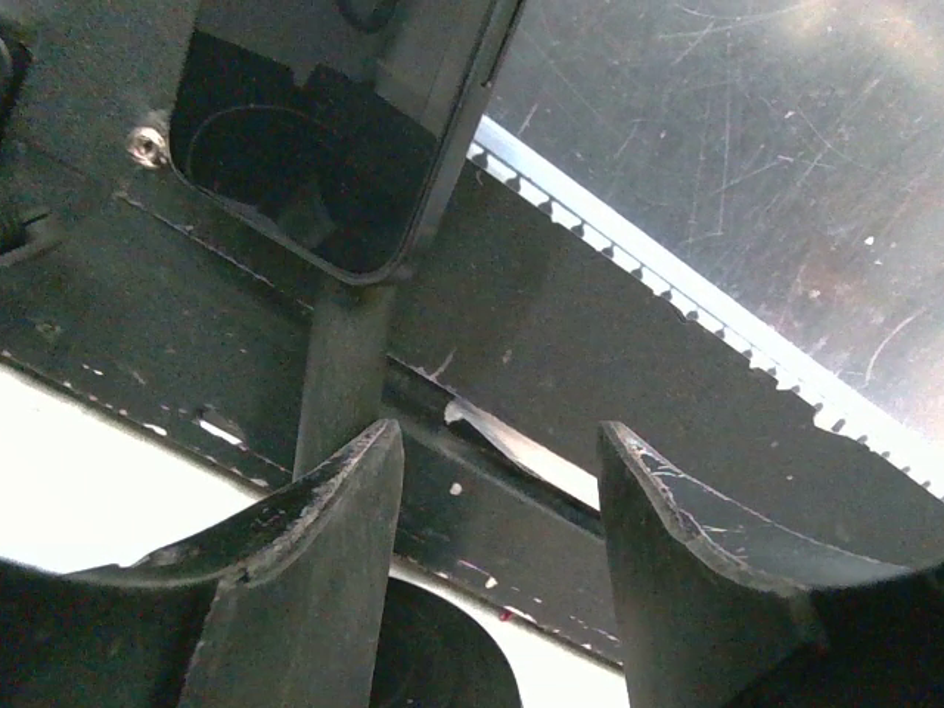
### Relative to my fingertips, how far to the side is the scratched metal sheet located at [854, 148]?
(A) left 10.2 centimeters
(B) right 10.2 centimeters
(B)

### The scratched metal sheet — how far ahead of the fingertips along the approach axis?
(A) 4.1 centimeters
(B) 2.3 centimeters
(C) 7.6 centimeters
(D) 13.9 centimeters
(C)

